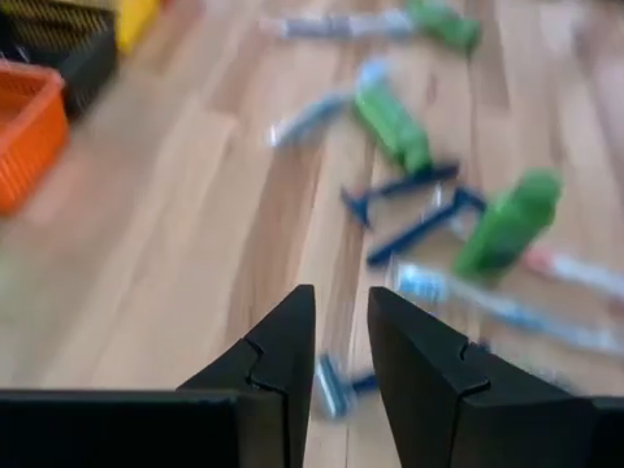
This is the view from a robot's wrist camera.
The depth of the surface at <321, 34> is 48.8 cm.
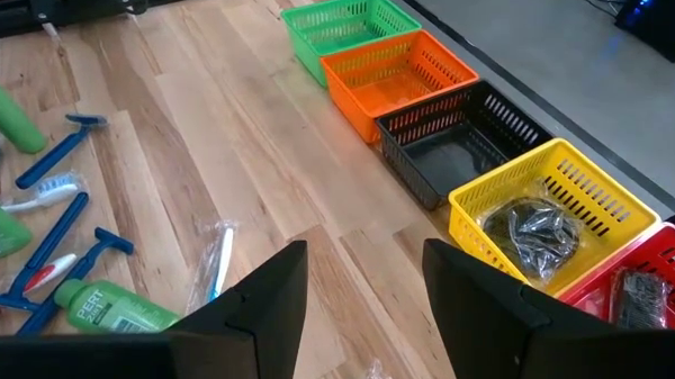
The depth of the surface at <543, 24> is 231.0 cm.
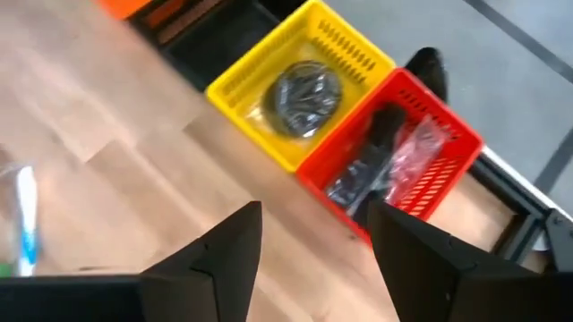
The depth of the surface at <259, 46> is 27.7 cm.
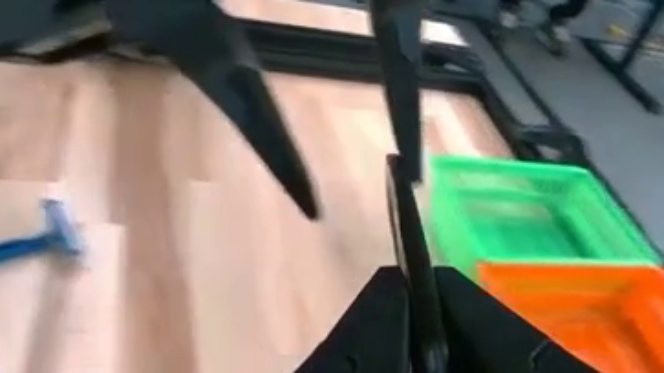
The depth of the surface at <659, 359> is 39.7 cm.
